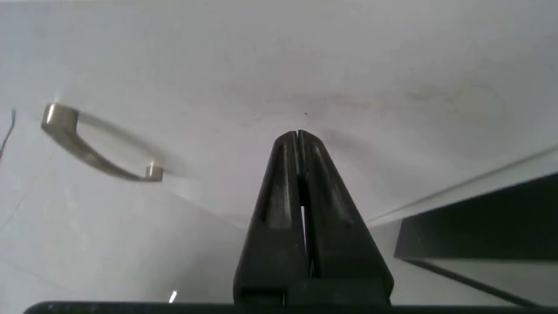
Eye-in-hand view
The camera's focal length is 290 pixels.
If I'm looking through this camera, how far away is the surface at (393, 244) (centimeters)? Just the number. 91.5
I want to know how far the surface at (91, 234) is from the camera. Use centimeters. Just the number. 87.4
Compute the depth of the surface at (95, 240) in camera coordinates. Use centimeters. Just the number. 87.2
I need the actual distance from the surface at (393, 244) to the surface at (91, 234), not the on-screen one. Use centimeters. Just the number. 96.1
